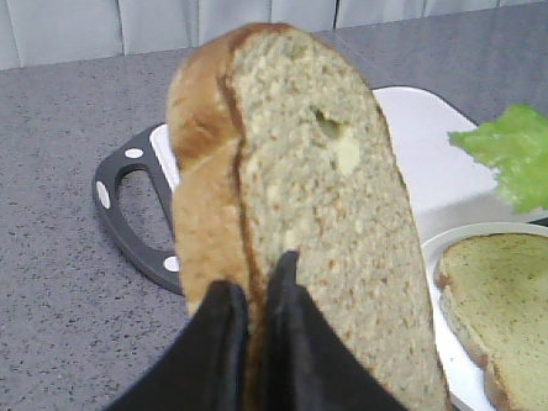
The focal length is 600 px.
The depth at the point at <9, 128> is 56.6 centimetres.
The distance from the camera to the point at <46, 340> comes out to 36.9 centimetres.
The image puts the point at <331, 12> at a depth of 78.9 centimetres.
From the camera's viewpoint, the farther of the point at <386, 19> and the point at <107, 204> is the point at <386, 19>.
